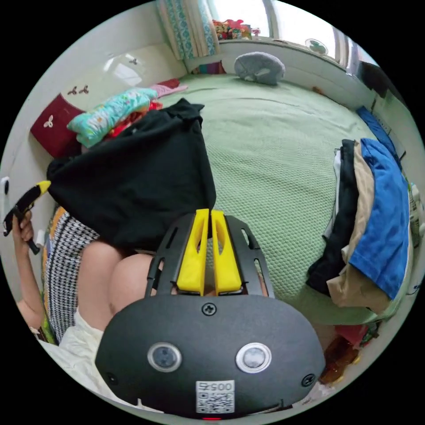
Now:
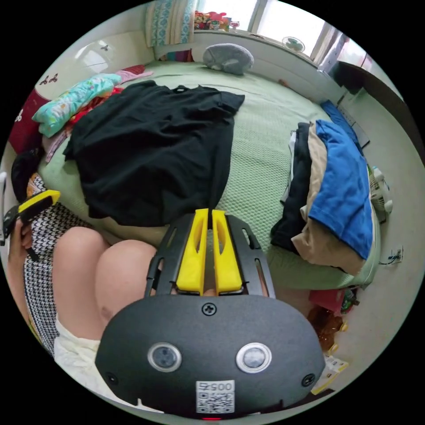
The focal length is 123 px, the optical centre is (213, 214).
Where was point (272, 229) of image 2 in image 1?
[309, 267]
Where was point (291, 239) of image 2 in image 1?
[327, 282]
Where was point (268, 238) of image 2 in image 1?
[304, 277]
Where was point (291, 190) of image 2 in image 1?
[336, 225]
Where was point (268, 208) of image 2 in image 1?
[309, 244]
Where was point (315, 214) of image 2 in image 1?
[355, 261]
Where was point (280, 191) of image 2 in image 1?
[323, 224]
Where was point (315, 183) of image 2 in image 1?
[361, 223]
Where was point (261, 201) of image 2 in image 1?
[303, 236]
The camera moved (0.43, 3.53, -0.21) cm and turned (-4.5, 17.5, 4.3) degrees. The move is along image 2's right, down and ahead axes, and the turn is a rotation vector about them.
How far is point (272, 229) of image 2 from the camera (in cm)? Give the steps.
Same point in image 1: (309, 267)
Lens distortion: too large to triangulate
Depth by eye ≈ 19.6 cm
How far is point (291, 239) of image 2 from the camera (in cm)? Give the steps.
Same point in image 1: (327, 282)
Lens distortion: too large to triangulate
Depth by eye ≈ 16.4 cm
